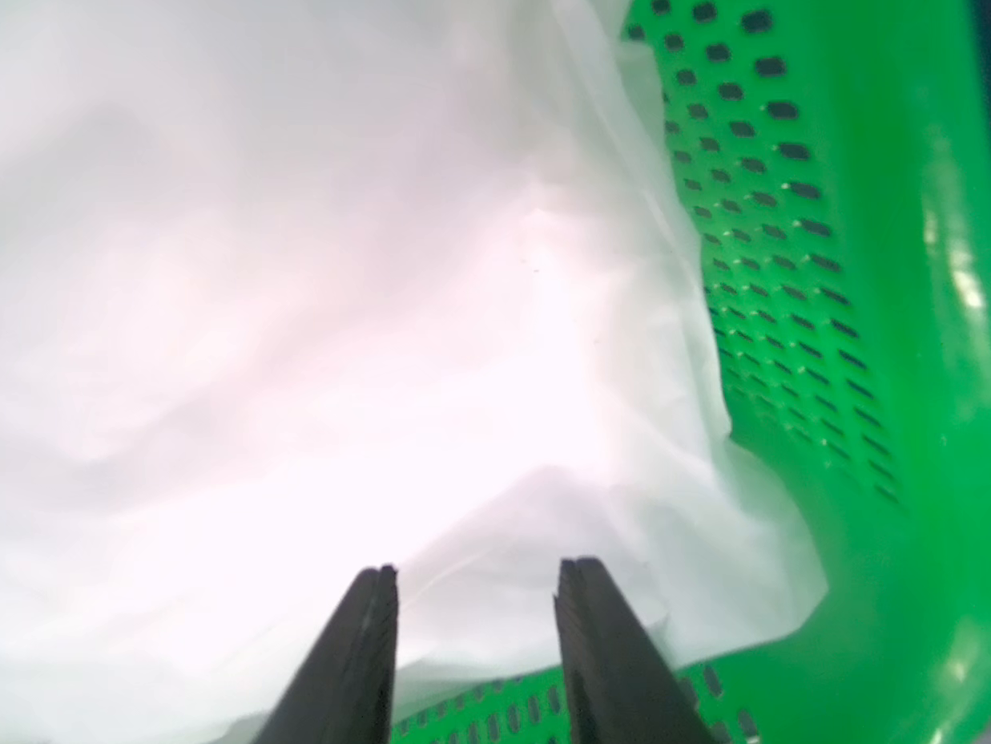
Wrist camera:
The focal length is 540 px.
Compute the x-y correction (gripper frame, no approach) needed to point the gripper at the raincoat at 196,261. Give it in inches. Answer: 2.9 in to the left / 1.5 in up.
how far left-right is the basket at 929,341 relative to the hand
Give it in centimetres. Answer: 7.9 cm to the right.
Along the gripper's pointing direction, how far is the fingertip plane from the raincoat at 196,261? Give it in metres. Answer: About 0.065 m.
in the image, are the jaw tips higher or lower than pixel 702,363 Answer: Lower.
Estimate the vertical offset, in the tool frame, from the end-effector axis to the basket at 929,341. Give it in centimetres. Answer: 4.0 cm up.
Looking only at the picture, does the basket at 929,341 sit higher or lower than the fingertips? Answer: Higher.
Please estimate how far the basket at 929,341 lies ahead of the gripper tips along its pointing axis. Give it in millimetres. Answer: About 23 mm.
